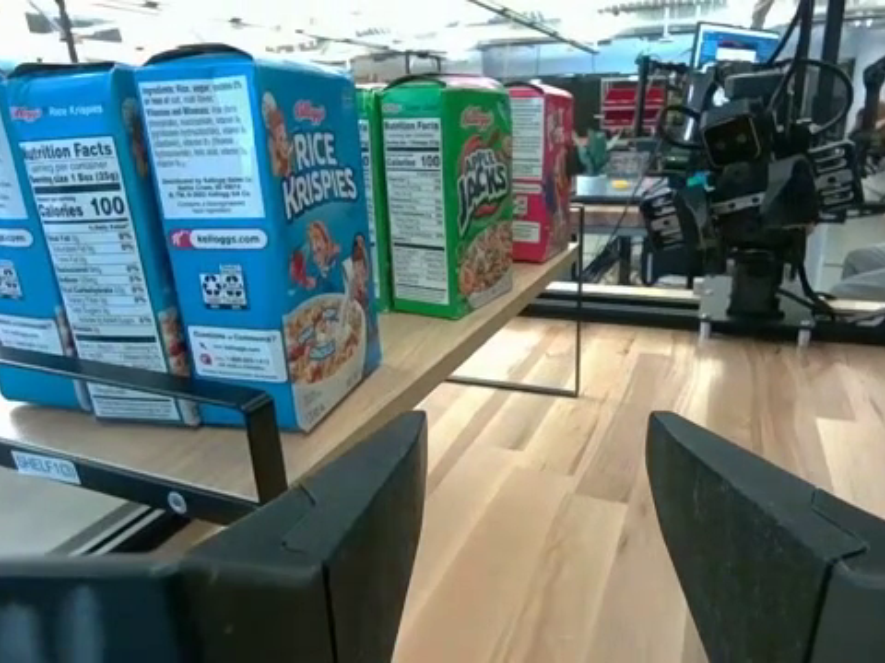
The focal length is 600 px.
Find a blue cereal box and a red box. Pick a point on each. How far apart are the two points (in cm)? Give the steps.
Blue cereal box: at (247, 118), depth ≈ 17.2 cm
Red box: at (542, 104), depth ≈ 40.9 cm
Offset in the image plane ≈ 14.4 cm
Depth offset = 40.9 − 17.2 = 23.7 cm
Total distance = √(offset in the image plane² + depth offset²) = √(14.4² + 23.7²) = 27.7 cm
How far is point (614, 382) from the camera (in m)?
0.599
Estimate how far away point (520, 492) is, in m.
0.428
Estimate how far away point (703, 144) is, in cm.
55.0
